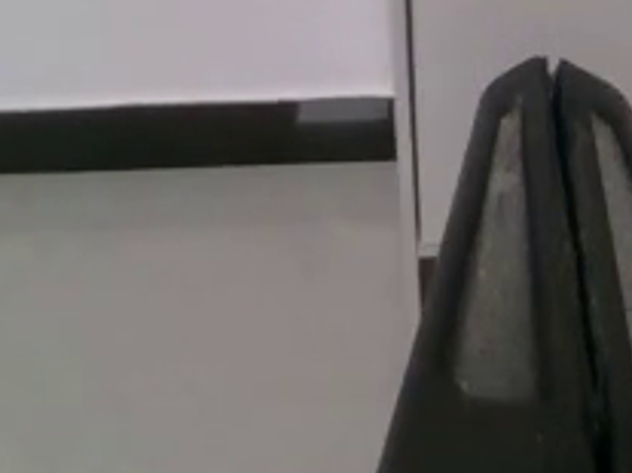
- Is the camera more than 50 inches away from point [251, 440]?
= no
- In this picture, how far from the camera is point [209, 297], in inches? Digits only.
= 32.0
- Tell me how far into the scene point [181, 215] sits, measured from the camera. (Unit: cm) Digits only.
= 86.4
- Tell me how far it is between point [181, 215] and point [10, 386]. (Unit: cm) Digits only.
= 18.7
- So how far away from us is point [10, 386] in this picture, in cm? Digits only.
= 77.8
